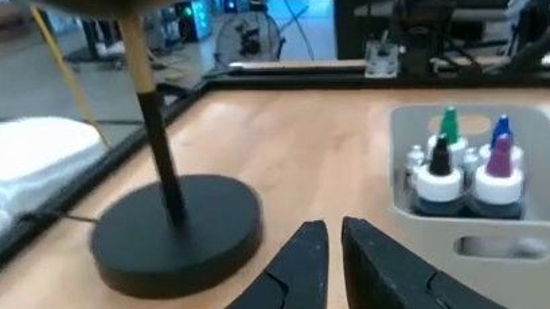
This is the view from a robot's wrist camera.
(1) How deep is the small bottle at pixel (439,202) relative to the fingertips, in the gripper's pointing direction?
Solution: About 0.151 metres.
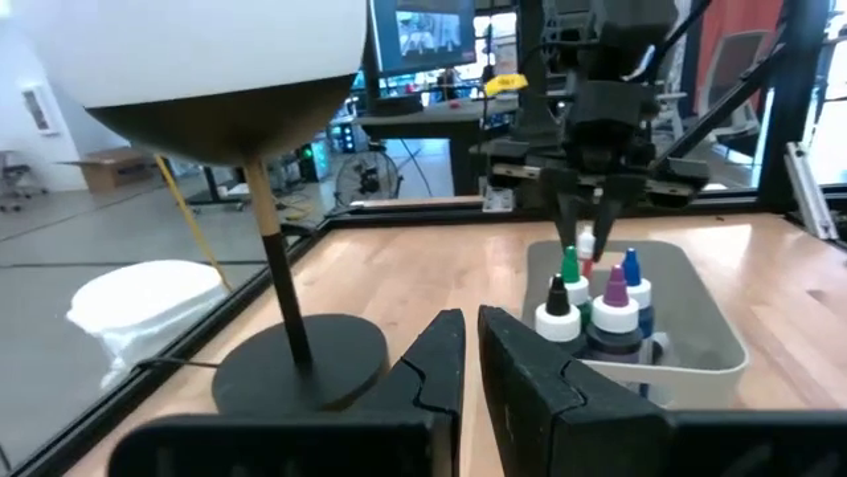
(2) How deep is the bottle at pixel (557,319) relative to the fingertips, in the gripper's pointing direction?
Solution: About 0.138 metres.
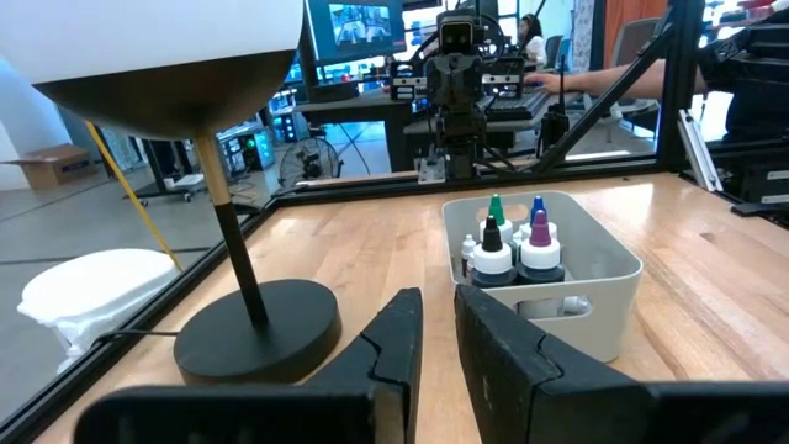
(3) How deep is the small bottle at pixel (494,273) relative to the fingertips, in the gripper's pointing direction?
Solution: About 0.163 metres.
